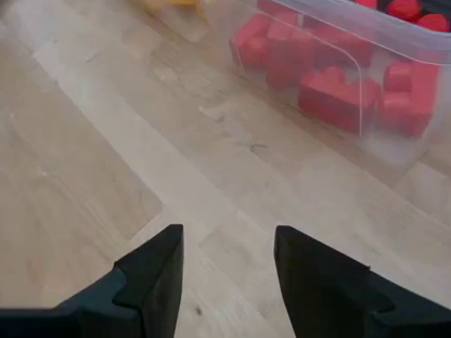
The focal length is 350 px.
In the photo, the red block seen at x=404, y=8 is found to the right of the gripper.
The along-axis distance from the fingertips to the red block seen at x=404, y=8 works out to 24.7cm.
